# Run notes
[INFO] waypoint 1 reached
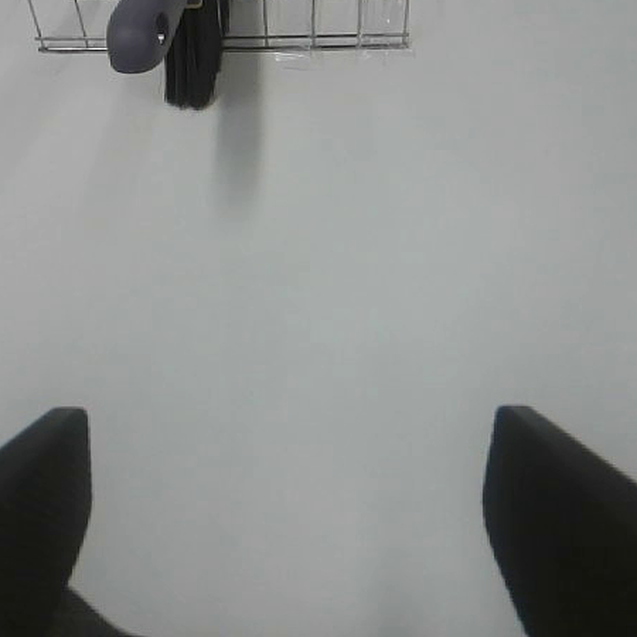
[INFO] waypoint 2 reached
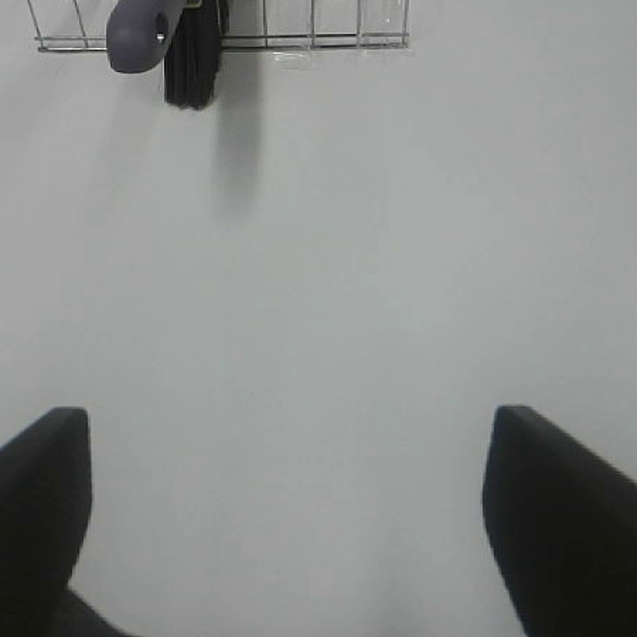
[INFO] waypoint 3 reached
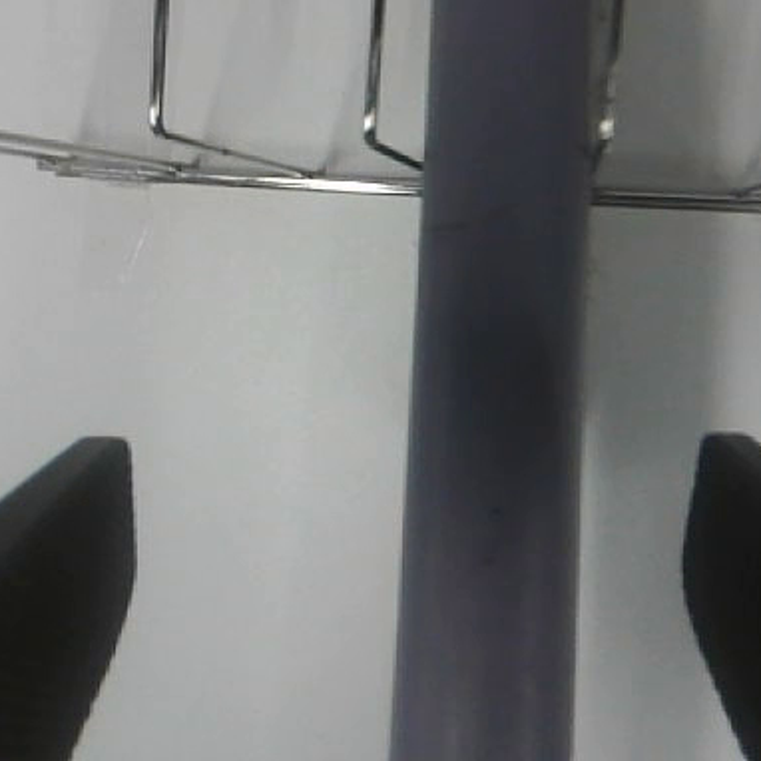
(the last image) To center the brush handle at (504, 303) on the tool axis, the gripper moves 1.7 cm to the right and 0.4 cm up.
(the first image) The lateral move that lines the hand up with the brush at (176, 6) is 5.4 cm to the left.
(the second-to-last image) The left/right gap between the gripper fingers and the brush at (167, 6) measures 5.7 cm to the left.
